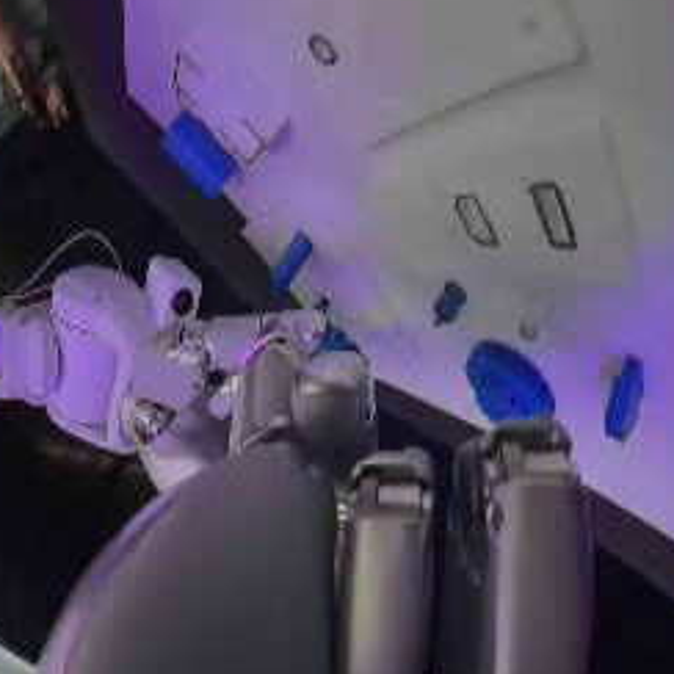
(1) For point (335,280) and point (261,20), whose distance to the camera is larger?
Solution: point (335,280)
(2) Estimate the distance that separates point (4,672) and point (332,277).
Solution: 211.5 centimetres
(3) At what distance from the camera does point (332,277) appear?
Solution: 32.2 centimetres
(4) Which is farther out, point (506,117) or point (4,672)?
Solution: point (4,672)
